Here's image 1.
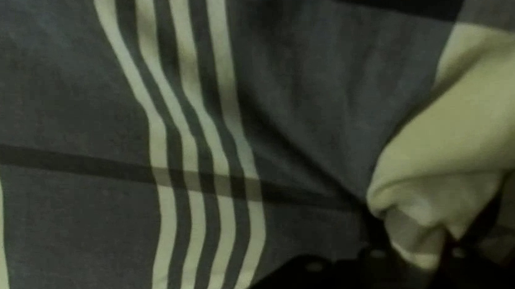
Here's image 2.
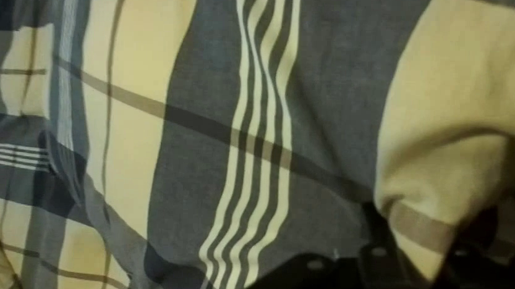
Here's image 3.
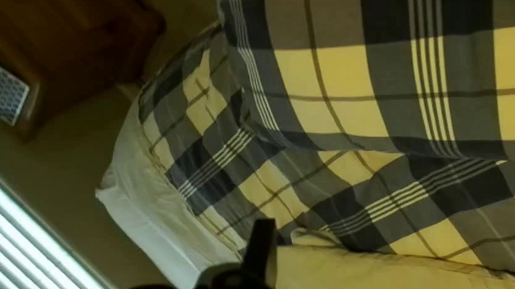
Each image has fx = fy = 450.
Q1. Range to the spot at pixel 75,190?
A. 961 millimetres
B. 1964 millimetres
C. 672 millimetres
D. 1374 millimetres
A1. B

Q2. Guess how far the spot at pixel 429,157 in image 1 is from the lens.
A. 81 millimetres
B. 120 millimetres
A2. B

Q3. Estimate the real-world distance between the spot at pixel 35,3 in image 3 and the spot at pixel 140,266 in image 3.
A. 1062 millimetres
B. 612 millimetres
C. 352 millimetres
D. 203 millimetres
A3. A

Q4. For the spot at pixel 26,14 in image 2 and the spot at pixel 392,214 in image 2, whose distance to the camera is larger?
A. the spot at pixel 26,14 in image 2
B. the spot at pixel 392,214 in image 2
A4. A

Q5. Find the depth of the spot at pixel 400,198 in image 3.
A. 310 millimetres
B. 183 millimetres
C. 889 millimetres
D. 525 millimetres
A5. C

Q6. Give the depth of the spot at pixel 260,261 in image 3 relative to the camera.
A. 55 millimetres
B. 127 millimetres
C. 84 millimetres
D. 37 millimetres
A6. B

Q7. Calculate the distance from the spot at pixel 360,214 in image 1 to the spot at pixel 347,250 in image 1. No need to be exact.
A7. 14 millimetres

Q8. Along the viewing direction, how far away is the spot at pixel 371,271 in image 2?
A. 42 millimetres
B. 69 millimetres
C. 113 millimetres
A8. C

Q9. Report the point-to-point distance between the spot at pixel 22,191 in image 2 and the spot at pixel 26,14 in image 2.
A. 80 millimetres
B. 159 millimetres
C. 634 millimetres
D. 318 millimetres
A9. D

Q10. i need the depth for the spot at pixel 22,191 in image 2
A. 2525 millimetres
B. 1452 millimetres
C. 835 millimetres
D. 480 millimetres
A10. C

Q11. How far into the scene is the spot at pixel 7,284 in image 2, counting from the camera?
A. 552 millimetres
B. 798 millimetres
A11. B

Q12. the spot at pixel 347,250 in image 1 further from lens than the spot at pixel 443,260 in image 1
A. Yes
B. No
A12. A

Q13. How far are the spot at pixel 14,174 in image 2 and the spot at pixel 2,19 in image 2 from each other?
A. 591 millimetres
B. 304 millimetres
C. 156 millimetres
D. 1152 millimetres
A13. B

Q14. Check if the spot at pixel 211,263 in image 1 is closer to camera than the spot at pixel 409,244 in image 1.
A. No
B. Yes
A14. A

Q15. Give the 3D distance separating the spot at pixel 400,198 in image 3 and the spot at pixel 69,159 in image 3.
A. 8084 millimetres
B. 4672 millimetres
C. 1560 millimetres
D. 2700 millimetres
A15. C

